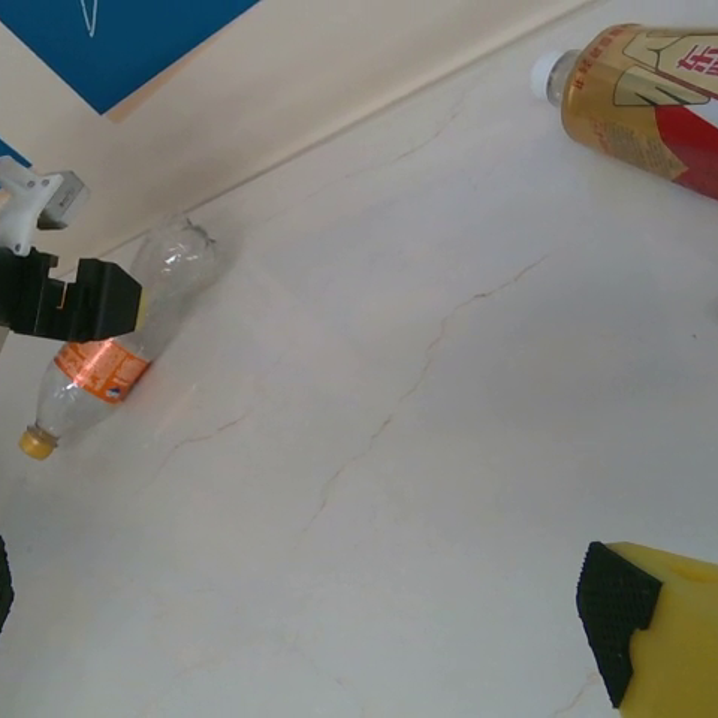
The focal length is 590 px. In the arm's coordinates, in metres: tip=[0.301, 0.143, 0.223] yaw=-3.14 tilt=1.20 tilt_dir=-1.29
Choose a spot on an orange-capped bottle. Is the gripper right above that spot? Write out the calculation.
Orange-capped bottle: at (109, 359)
Going straight down, the gripper lands at: (601, 704)
Error right in the image ≈ -0.308 m
Error up in the image ≈ 0.270 m
Image right, in the arm's axes = (cos(yaw), sin(yaw)) = (cos(-3.14), sin(-3.14)) = (-1.000, -0.002)
Image up, in the arm's axes = (-sin(yaw), cos(yaw)) = (0.002, -1.000)
Move = error right · image right + error up · image up = -0.308 · (-1.000, -0.002) + 0.270 · (0.002, -1.000) = (0.309, -0.269) m
New position = tip + move = (0.301, 0.143) + (0.309, -0.269) = (0.610, -0.126) m
Length of the move = √(0.309² + (-0.269)²) = 0.410 m
Lined up (within 0.02 m)? 0.410 ≥ 0.02, so no
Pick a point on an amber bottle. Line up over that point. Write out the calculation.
Amber bottle: at (678, 97)
Going straight down, the gripper lands at: (601, 704)
Error right in the image ≈ 0.117 m
Error up in the image ≈ 0.236 m
Image right, in the arm's axes = (cos(yaw), sin(yaw)) = (cos(-3.14), sin(-3.14)) = (-1.000, -0.002)
Image up, in the arm's axes = (-sin(yaw), cos(yaw)) = (0.002, -1.000)
Move = error right · image right + error up · image up = 0.117 · (-1.000, -0.002) + 0.236 · (0.002, -1.000) = (-0.117, -0.236) m
New position = tip + move = (0.301, 0.143) + (-0.117, -0.236) = (0.184, -0.093) m
Length of the move = √((-0.117)² + (-0.236)²) = 0.263 m
Already lined up (within 0.02 m)? 0.263 ≥ 0.02, so no
